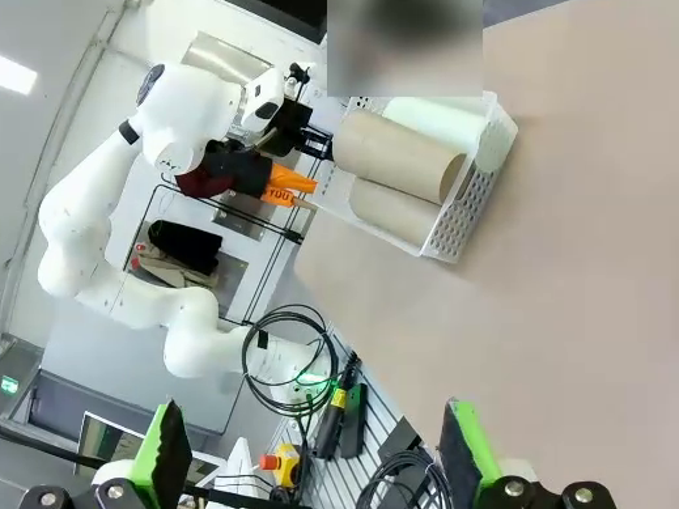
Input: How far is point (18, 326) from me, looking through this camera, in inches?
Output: I'd estimate 153.7 inches.
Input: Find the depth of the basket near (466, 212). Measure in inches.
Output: 21.8 inches, roughly.
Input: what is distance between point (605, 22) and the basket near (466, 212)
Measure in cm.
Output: Somewhere around 29.7 centimeters.
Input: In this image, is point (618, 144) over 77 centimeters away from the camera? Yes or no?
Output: No
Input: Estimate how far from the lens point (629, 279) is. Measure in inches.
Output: Its depth is about 13.4 inches.
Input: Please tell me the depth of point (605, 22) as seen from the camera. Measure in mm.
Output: The camera is 458 millimeters from point (605, 22).
